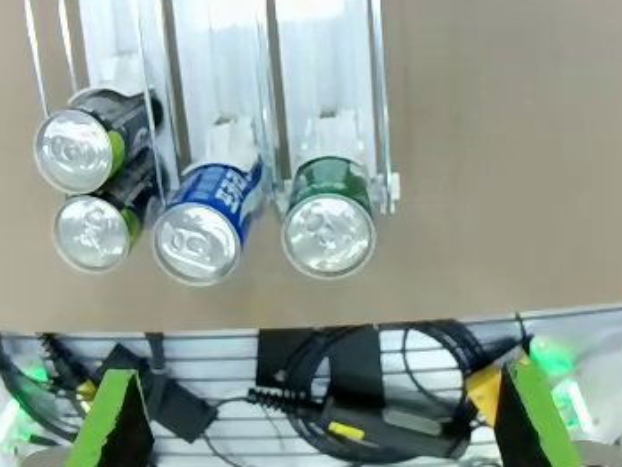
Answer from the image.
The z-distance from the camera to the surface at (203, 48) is 45.2 cm.
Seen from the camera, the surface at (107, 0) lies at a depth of 44.2 cm.
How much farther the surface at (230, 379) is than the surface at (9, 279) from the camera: 20.1 cm.
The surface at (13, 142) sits 49.7 cm from the camera.
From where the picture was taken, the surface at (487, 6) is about 43.4 cm away.
